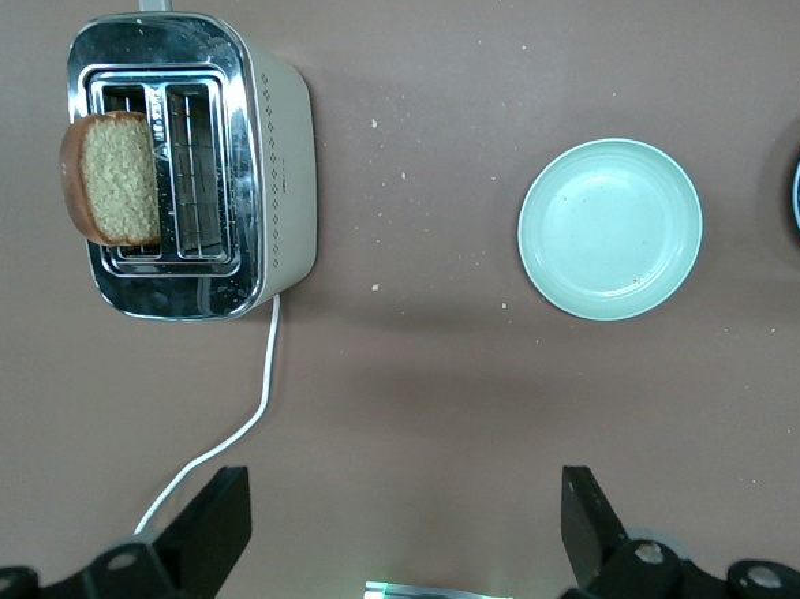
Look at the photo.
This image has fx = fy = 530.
**Question:** Which side of the gripper, right or left, faces toward the toaster in the camera image?
**Answer:** left

**Question:** If I rotate the picture 90 degrees clockwise, is the gripper above or below the toaster?
**Answer:** below

